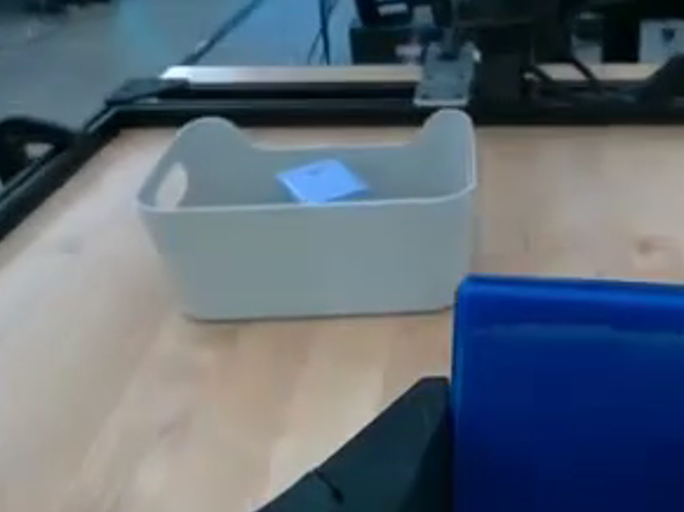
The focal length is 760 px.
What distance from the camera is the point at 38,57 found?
3807mm

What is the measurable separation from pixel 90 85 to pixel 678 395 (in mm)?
3561

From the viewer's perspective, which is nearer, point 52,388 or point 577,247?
point 52,388

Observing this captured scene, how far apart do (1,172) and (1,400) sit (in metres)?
0.342

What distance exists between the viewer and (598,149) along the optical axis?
638 mm

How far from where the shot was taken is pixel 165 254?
464 millimetres

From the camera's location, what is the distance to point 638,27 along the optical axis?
0.941m

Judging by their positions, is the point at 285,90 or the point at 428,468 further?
the point at 285,90

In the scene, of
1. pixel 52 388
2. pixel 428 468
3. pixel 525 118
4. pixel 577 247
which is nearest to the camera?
pixel 428 468

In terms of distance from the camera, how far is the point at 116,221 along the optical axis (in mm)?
618

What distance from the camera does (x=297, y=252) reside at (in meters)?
0.450

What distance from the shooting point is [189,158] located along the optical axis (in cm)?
53.7

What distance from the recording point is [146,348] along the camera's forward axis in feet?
1.568

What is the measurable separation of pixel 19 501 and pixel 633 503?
36.1 centimetres

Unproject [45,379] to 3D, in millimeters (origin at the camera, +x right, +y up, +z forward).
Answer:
(-161, -69, 466)

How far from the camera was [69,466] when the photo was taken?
406 mm

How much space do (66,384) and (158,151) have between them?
1.028 feet

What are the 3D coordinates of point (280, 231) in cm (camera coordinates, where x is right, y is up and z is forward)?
(-3.2, 1.4, 44.2)

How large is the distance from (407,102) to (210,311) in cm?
33.9

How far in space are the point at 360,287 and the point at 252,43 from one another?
325.9 cm

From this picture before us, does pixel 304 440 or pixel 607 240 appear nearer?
pixel 304 440

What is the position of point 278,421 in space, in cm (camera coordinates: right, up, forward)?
(-3.1, -8.7, 41.1)

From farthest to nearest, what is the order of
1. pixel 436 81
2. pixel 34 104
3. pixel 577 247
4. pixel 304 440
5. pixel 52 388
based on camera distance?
pixel 34 104 > pixel 436 81 > pixel 577 247 > pixel 52 388 > pixel 304 440
